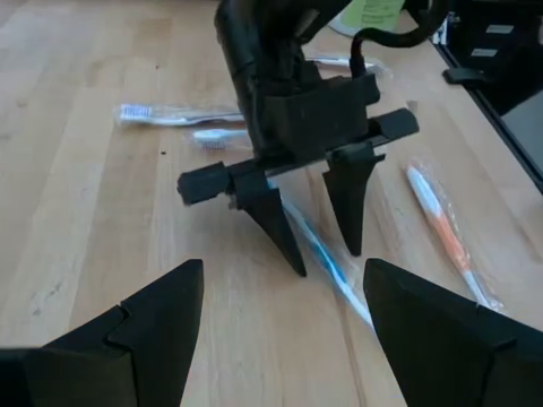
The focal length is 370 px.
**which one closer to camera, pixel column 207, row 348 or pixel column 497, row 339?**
Pixel column 497, row 339.

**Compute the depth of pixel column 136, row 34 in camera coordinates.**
About 47 cm.

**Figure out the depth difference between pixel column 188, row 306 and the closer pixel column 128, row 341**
About 3 cm.

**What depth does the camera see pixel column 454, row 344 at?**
About 7 cm.

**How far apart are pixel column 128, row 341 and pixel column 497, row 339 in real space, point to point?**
About 6 cm.

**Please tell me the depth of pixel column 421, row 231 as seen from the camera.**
About 32 cm.

